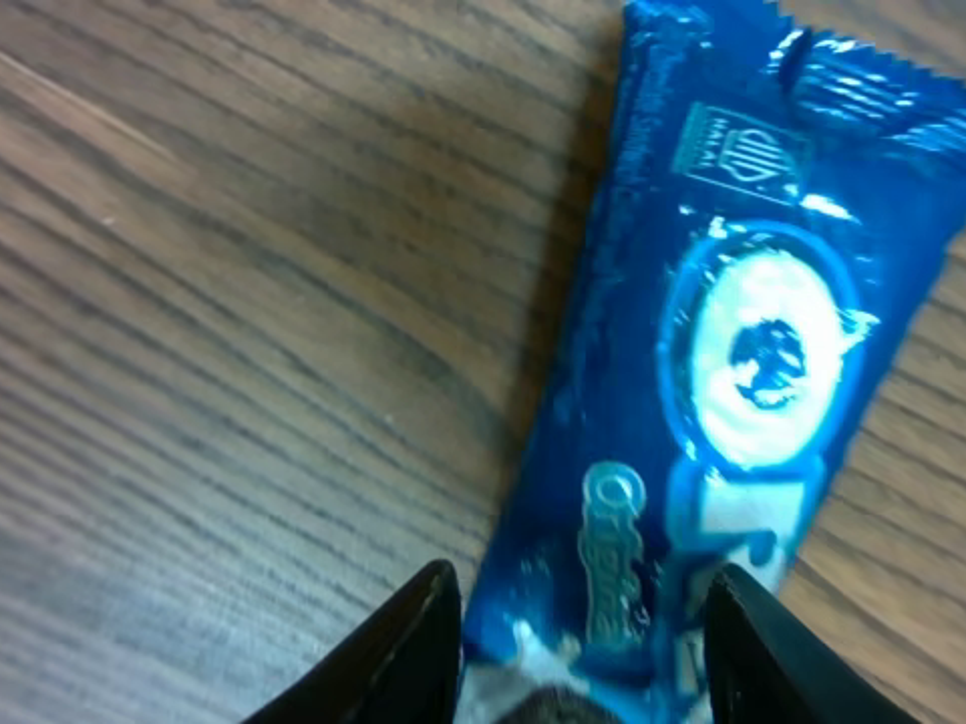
the blue packet left-right offset from the gripper axis: 3 cm to the right
Own-frame vertical end effector shift toward the blue packet: up
fingertip approach offset of the blue packet: 2 cm
